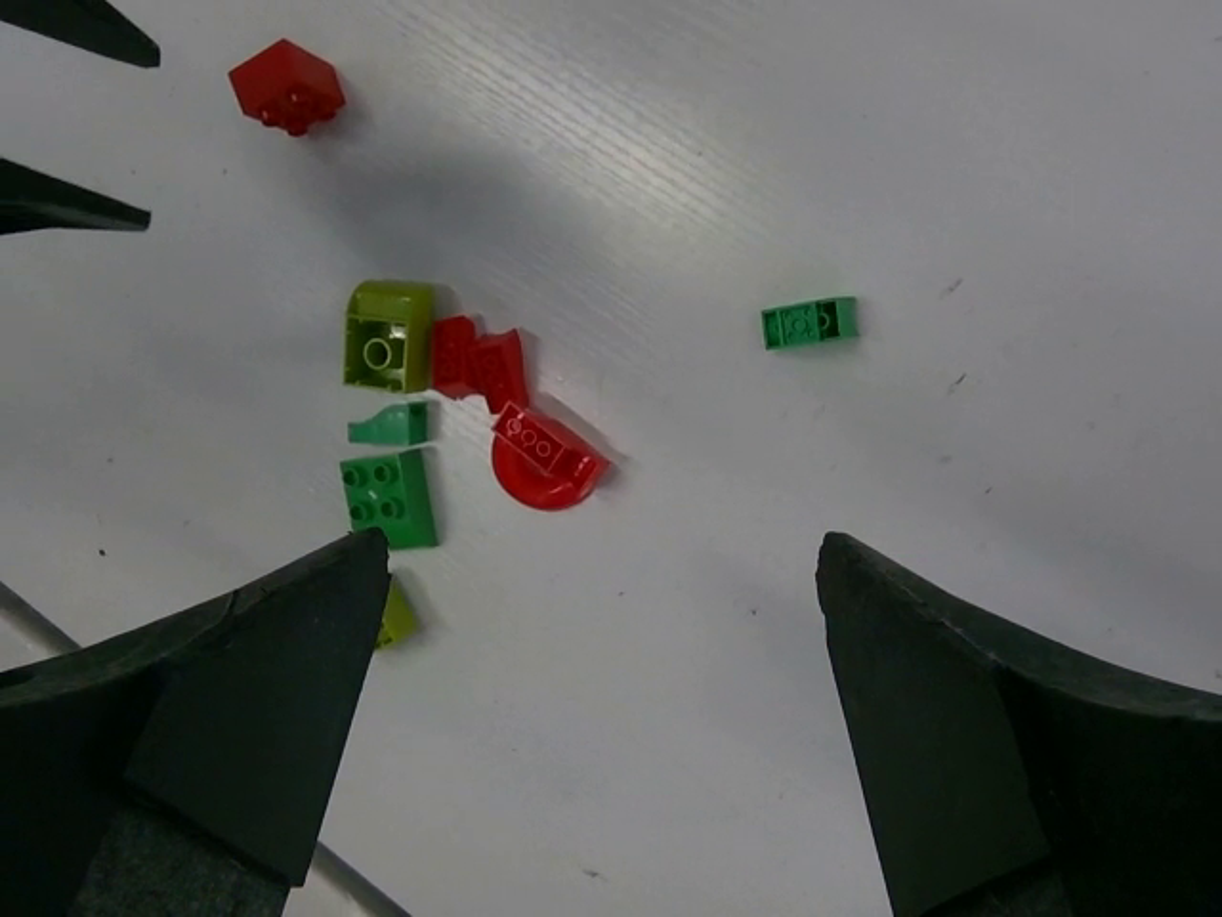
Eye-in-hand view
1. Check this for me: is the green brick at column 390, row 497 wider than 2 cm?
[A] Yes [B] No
[A]
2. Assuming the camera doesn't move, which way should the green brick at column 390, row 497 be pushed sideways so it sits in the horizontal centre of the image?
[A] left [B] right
[B]
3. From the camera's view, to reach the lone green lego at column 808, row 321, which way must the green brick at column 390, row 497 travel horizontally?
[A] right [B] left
[A]
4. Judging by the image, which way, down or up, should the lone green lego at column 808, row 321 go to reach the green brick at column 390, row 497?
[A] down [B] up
[A]
